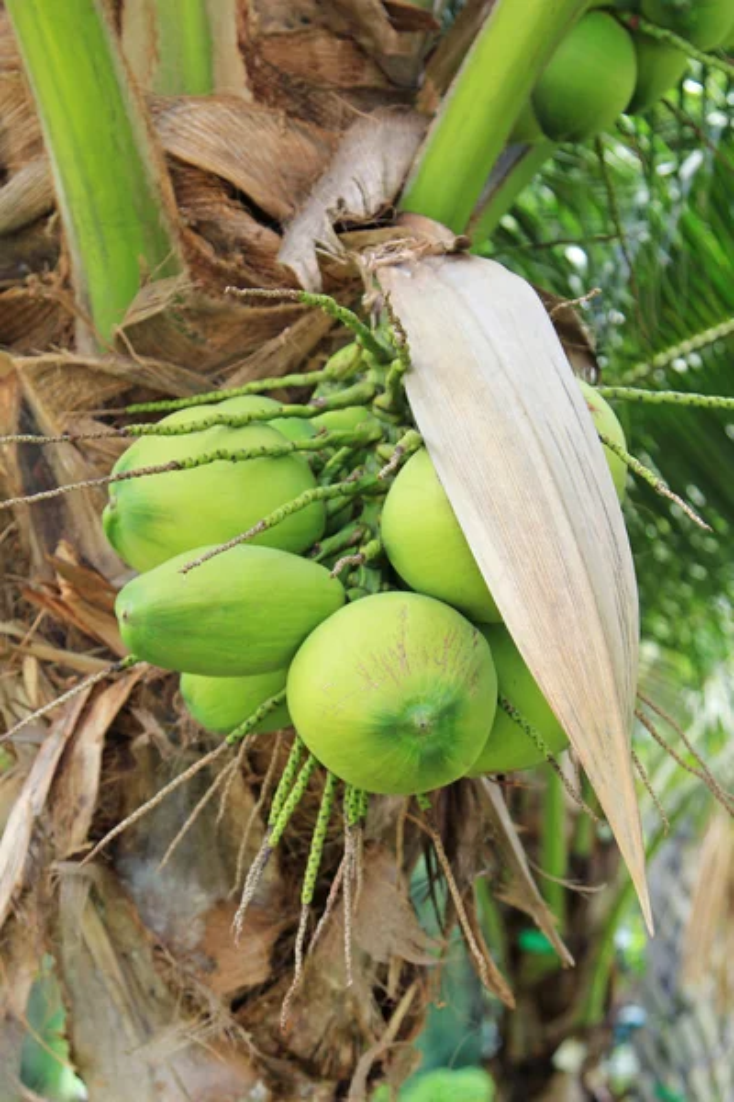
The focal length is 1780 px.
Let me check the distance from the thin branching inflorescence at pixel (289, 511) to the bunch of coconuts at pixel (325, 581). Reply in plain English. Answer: The real-world distance between the thin branching inflorescence at pixel (289, 511) and the bunch of coconuts at pixel (325, 581) is approximately 0.08 metres.
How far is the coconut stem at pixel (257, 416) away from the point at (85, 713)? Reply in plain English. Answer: Between the coconut stem at pixel (257, 416) and the point at (85, 713), the distance is 0.62 metres.
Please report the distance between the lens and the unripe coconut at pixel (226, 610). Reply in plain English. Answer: In camera coordinates, the unripe coconut at pixel (226, 610) has a depth of 1.66 metres.
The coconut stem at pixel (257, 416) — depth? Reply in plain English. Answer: Along the camera's viewing axis, the coconut stem at pixel (257, 416) is 1.75 metres out.
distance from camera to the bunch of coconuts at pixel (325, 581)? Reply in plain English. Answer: The estimated depth of the bunch of coconuts at pixel (325, 581) from the camera is 1.72 metres.
